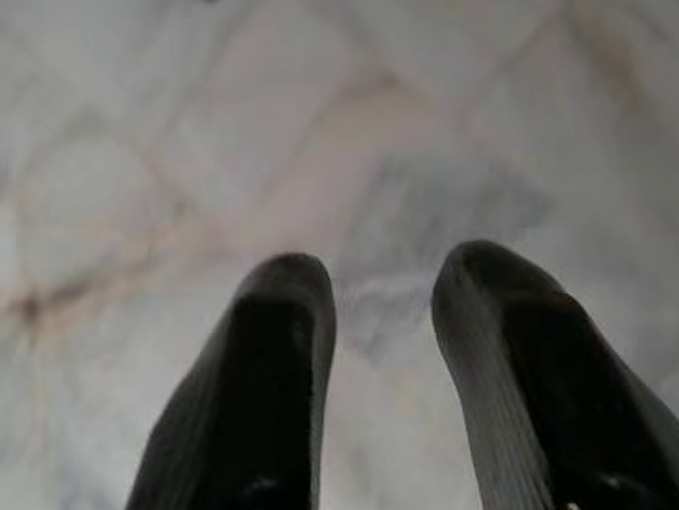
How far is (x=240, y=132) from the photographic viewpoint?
801mm

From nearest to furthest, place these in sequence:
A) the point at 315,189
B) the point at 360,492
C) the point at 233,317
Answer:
the point at 233,317 → the point at 360,492 → the point at 315,189

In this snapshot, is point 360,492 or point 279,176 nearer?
point 360,492

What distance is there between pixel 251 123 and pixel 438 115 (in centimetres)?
22.4

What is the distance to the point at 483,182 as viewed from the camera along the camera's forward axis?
746 mm

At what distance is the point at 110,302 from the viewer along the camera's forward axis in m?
0.788

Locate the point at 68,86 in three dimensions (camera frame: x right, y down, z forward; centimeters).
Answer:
(-34.7, -21.6, 84.0)

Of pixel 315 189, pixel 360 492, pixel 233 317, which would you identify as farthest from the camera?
pixel 315 189

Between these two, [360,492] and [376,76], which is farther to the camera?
[376,76]

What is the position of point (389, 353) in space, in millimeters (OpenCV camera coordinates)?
(52, 102, 699)

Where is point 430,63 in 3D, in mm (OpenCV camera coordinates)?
(109, -230, 793)

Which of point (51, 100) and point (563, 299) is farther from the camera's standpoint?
point (51, 100)

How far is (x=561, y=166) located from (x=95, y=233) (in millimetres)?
558

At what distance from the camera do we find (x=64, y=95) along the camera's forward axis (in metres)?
0.839

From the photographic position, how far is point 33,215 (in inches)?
32.54

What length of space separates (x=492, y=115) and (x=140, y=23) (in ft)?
1.499

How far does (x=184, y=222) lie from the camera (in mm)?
790

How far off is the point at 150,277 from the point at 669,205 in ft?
2.029

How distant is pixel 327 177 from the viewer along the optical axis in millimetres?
773

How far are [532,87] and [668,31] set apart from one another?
0.637 ft

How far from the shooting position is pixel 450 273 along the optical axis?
0.097 m

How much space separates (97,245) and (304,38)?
0.356 meters

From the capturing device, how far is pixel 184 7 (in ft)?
2.725
